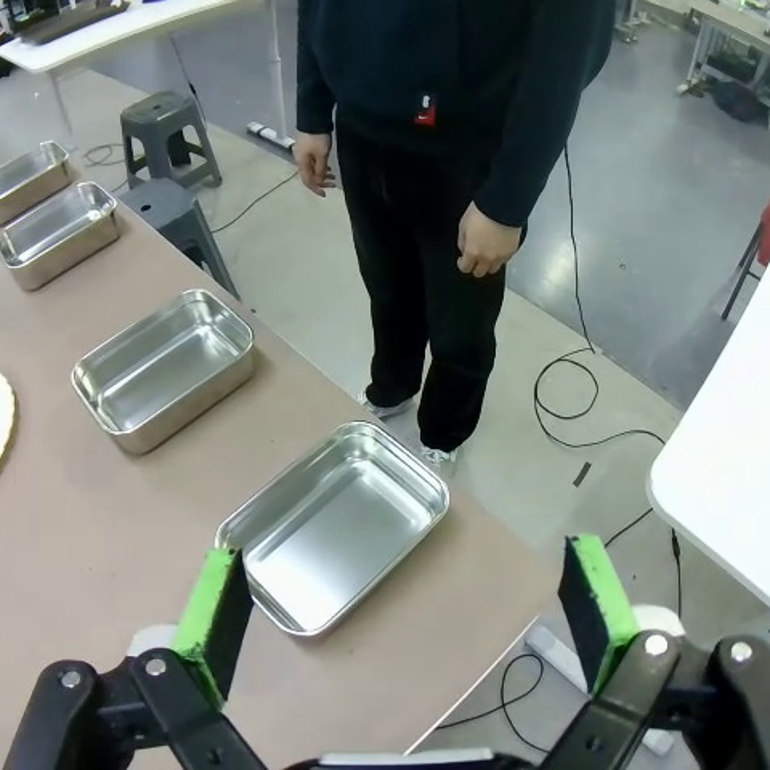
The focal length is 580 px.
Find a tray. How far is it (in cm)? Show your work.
Pixel: (329, 528)
Edges: (283, 473), (382, 578)
Span in pixels = sqrt((382 - 283)**2 + (578 - 473)**2) = 144 px
True span ~ 12.8 cm
Distance from the camera = focal length * true span / span in pixels = 580 * 12.8 / 144 = 51.6 cm
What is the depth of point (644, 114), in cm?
289.9
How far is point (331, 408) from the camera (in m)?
0.608
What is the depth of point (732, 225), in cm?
228.0
